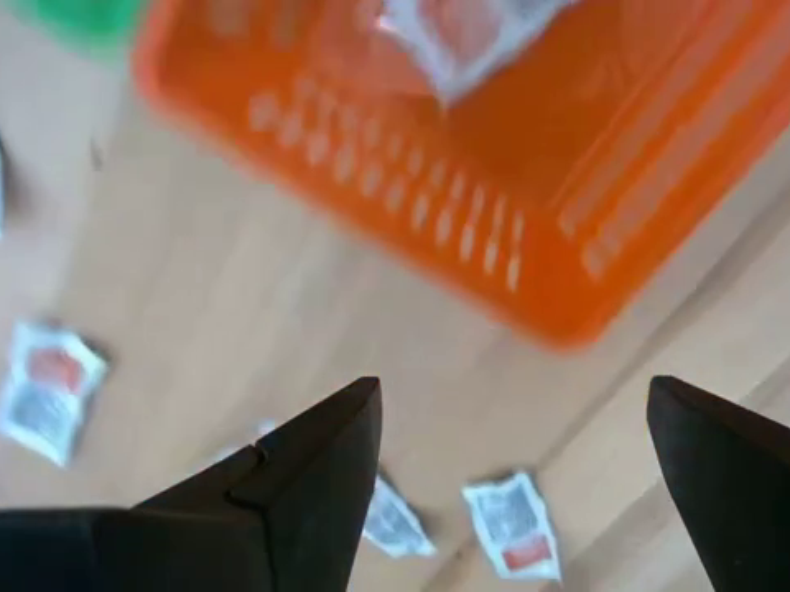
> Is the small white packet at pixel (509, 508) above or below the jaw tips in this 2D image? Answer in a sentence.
In the 2D image, the small white packet at pixel (509, 508) is below the jaw tips.
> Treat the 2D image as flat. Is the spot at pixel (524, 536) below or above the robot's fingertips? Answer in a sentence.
In the 2D image, the spot at pixel (524, 536) is below the robot's fingertips.
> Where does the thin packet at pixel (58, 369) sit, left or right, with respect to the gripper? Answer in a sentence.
Relative to my fingers, the thin packet at pixel (58, 369) is on my left.
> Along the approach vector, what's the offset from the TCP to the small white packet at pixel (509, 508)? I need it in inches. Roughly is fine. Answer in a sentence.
Moving straight along its axis, the tool tip reaches the level of the small white packet at pixel (509, 508) after 3 inches.
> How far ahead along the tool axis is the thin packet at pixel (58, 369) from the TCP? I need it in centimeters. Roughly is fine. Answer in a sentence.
Only counting the approach direction, the thin packet at pixel (58, 369) is forward of the fingertip plane by 8 centimeters.
